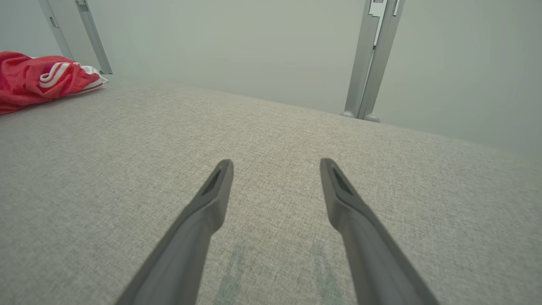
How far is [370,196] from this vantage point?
16.0 centimetres

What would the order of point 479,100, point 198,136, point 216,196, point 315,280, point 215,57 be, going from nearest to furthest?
point 216,196
point 315,280
point 198,136
point 479,100
point 215,57

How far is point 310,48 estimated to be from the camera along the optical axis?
49.4 cm

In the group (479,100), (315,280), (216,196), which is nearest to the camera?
(216,196)

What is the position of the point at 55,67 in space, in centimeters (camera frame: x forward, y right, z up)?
(28.9, -30.1, 11.8)

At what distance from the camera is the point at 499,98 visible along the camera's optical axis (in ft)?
1.343

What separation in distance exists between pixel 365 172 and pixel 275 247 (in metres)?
0.101

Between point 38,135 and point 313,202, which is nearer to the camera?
point 313,202

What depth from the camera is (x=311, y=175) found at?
176 millimetres

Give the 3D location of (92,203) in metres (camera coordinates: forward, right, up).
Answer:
(0.152, -0.127, -0.036)

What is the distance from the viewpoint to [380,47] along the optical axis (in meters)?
0.445

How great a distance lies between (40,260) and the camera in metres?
0.120

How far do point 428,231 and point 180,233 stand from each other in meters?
0.145

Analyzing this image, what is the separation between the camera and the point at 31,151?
0.202 m

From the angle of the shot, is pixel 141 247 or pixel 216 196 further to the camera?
pixel 141 247

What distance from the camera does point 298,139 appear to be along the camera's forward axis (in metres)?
0.222

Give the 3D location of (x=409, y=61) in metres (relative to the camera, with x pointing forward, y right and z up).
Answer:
(0.440, 0.282, 0.184)

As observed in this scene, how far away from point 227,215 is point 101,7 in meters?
0.869

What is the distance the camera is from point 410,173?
18.3cm

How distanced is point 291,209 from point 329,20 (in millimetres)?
448

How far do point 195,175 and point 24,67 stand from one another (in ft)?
1.018

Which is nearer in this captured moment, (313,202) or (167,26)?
(313,202)

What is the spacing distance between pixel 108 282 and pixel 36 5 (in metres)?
0.891
